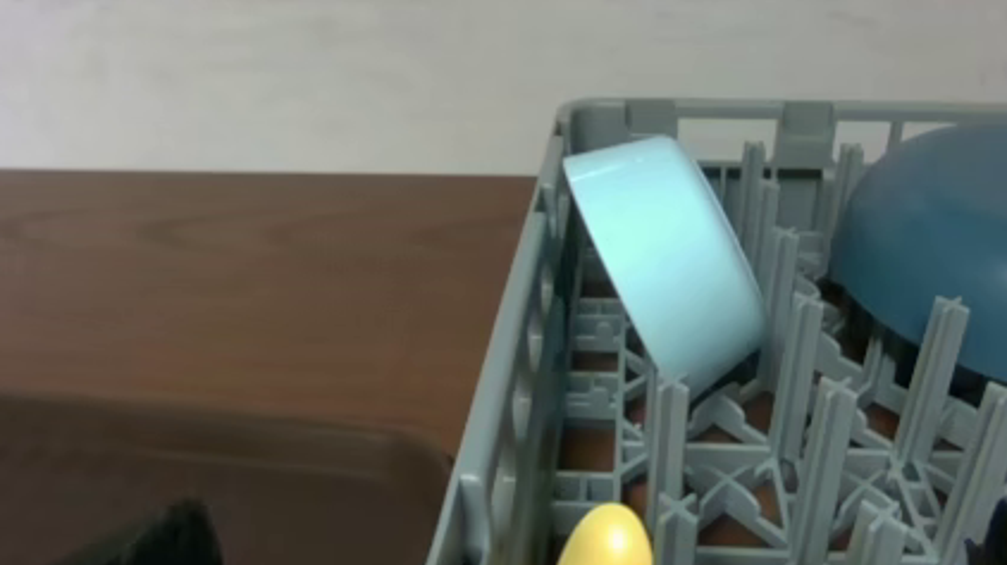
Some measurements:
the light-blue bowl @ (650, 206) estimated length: 9.9 cm
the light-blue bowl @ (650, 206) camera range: 29.3 cm
